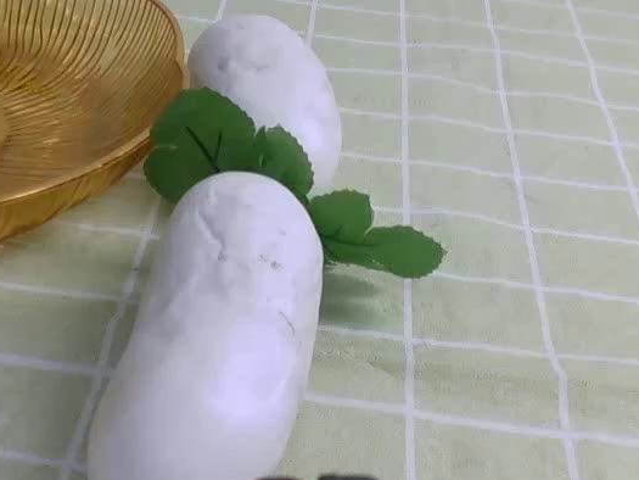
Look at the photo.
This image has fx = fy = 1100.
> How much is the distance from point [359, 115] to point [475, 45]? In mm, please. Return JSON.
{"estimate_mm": 113}
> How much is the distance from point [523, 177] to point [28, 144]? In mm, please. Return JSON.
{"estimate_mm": 209}
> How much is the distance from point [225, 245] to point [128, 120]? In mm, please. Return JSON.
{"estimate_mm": 146}
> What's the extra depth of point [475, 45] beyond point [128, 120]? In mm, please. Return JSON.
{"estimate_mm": 158}
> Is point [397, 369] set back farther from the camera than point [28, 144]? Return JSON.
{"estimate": false}
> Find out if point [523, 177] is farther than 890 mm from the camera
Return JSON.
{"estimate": false}
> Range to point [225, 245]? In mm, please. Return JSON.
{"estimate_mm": 305}
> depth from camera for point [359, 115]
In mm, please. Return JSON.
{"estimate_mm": 509}
